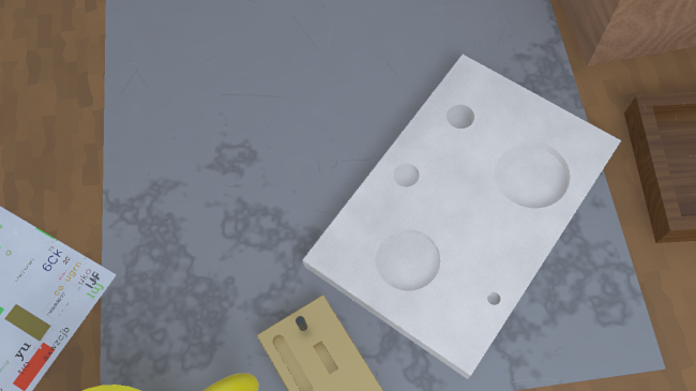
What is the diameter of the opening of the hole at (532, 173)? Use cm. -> 5 centimetres
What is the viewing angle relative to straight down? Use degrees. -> 24 deg
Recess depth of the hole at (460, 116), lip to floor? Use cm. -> 1 centimetre
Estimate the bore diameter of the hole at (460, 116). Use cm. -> 2 centimetres
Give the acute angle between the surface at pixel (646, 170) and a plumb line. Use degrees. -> 0 deg
